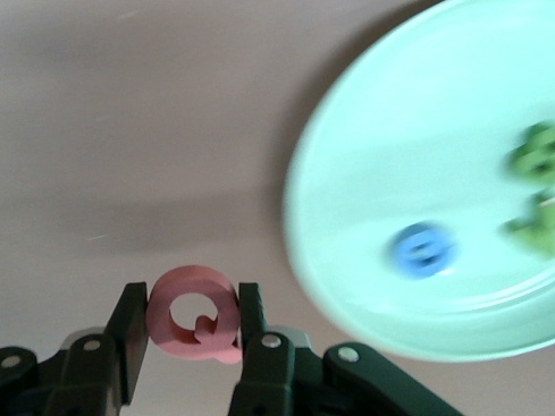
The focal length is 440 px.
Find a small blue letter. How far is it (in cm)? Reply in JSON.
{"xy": [421, 249], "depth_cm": 23.4}
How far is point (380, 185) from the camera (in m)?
0.227
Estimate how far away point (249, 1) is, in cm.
19.9
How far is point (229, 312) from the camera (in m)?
0.152
